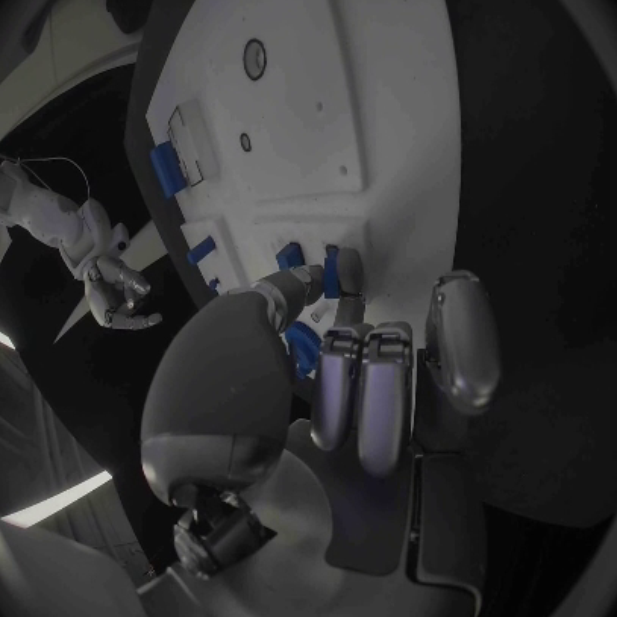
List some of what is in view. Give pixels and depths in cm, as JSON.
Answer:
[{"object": "peg", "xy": [331, 269], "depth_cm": 12.8}]

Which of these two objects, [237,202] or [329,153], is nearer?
[329,153]

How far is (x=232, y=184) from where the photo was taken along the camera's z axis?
0.178 meters

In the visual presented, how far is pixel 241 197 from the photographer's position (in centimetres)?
18.0

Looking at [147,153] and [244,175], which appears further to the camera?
[147,153]

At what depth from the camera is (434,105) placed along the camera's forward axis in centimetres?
6.2

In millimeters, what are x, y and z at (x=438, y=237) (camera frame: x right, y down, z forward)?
(68, -29, 93)

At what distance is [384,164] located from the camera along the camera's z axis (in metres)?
0.091

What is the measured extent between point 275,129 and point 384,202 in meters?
0.075

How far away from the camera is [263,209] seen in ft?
0.561

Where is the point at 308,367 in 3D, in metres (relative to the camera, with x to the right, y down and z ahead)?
(0.000, 0.056, 0.242)

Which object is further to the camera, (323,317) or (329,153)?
(323,317)

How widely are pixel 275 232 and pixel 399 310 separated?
0.354 feet

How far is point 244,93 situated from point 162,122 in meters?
0.193

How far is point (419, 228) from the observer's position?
98 millimetres

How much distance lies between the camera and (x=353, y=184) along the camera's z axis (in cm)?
10.0

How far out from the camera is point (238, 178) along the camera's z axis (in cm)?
16.7
